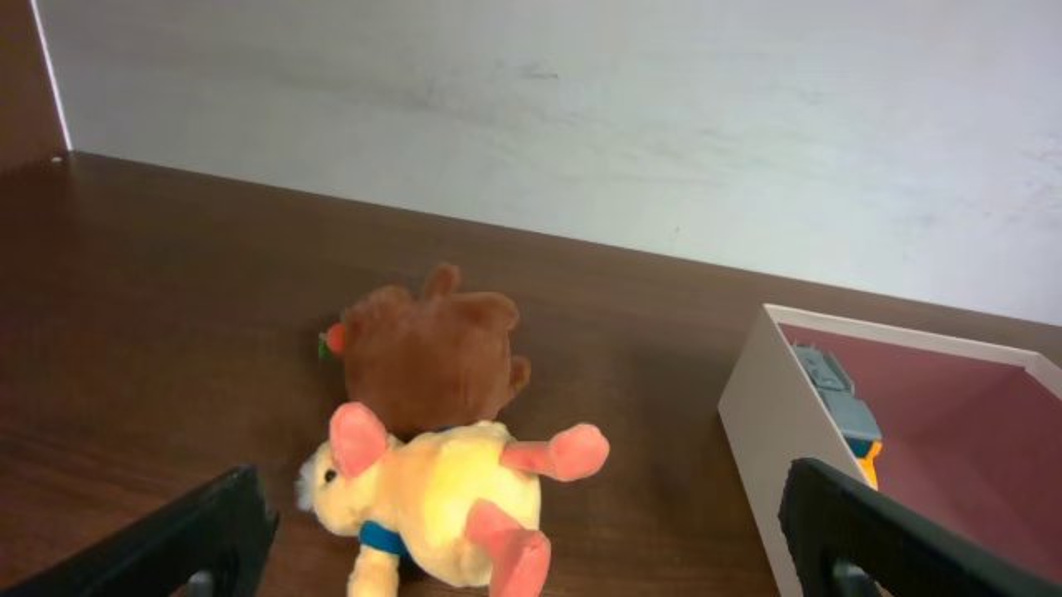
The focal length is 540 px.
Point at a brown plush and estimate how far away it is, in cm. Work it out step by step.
Pixel: (433, 372)
Edge pixels: (347, 388), (516, 321)
Size in the image = sqrt((516 - 347)**2 + (388 - 321)**2) = 182 px
True size ~ 10.3 cm
Distance = focal length * true size / size in the image = 540 * 10.3 / 182 = 30.6 cm
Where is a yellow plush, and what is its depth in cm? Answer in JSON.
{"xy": [437, 498], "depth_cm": 21.9}
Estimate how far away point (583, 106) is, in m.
0.557
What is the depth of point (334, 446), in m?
0.243
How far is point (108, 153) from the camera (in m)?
0.618
